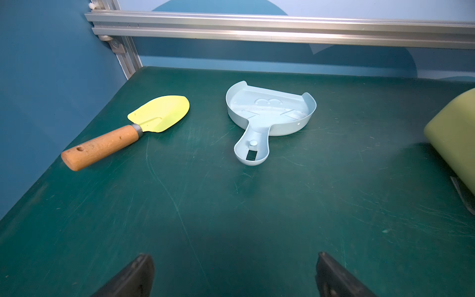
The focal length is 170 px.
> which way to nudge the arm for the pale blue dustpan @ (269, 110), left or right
right
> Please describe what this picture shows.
The picture shows a dark green work surface holding a yellow trowel with a wooden handle and a pale blue dustpan, with a metal rail and blue panels behind them and a yellow-green object partly visible at the right.
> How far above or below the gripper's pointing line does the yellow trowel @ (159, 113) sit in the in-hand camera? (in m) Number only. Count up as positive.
0.020
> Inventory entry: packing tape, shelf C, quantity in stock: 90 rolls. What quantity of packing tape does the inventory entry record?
90 rolls
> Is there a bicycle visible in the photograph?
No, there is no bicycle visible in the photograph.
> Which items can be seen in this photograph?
A yellow trowel with a wooden handle, a pale blue dustpan, a yellow-green object at the right edge, a metal rail and dark gripper tips are in view.
